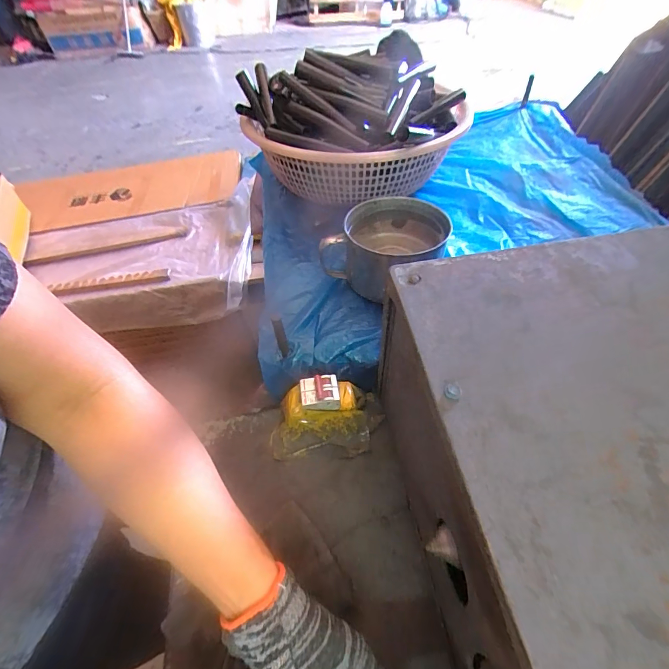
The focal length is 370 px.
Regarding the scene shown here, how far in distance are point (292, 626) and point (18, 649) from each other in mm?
216

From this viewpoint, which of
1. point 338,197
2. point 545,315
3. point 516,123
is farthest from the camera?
point 516,123

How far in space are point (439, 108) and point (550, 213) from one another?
26.3cm

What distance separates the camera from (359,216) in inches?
20.80

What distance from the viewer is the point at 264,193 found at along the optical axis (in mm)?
758

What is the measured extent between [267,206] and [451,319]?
549mm

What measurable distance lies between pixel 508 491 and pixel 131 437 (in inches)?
10.15

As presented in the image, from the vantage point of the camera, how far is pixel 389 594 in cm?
36.2

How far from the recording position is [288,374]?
1.517 feet

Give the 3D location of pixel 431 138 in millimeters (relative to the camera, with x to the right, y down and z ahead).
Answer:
(152, -308, 574)

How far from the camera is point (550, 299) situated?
289 millimetres

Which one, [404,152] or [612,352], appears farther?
[404,152]

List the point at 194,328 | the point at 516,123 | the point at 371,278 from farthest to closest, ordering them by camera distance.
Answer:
the point at 194,328
the point at 516,123
the point at 371,278

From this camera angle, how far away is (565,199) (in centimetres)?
64.0

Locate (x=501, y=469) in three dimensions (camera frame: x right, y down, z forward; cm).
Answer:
(9.9, 8.0, 21.6)

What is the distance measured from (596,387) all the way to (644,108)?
120.2cm

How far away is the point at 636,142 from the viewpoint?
1002 millimetres

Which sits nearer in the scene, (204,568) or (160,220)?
(204,568)

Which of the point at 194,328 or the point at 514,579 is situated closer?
the point at 514,579

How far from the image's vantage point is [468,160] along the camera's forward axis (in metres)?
0.766

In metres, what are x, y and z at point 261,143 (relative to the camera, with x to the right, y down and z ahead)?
(-0.118, -0.310, 0.594)

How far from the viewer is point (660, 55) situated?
3.105 ft

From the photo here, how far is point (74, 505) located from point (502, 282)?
41.2cm
